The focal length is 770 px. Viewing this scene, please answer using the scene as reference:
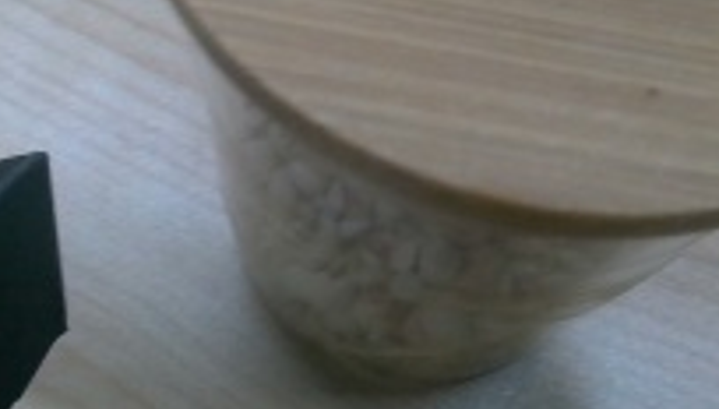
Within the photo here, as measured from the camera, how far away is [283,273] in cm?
10.5

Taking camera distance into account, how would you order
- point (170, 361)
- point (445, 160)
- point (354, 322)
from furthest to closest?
point (170, 361), point (354, 322), point (445, 160)

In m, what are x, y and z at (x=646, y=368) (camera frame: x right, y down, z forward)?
(0.050, 0.028, 0.137)

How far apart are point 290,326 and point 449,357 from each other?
32 mm

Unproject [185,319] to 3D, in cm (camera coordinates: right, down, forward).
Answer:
(-3.0, 2.0, 13.4)

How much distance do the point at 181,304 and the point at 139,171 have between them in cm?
2.7

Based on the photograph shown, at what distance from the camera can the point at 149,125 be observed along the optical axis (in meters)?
0.146

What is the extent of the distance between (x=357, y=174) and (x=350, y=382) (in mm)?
86

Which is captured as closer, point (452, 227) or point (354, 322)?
point (452, 227)

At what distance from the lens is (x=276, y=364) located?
5.24 inches

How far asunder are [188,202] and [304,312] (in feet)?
0.126

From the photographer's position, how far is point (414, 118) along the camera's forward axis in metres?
0.050

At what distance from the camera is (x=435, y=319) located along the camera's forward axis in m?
0.089

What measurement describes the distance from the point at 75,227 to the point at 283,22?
10.0 cm

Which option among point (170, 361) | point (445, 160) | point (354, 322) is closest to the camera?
point (445, 160)

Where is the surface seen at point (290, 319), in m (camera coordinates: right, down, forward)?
(-0.011, 0.018, 0.127)

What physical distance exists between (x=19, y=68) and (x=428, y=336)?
100mm

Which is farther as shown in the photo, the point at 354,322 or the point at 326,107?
the point at 354,322

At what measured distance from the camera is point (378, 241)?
0.070m

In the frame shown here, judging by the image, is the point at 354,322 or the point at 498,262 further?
the point at 354,322

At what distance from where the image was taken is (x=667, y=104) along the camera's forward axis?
52mm

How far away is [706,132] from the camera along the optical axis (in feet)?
0.169

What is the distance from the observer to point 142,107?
0.482 ft
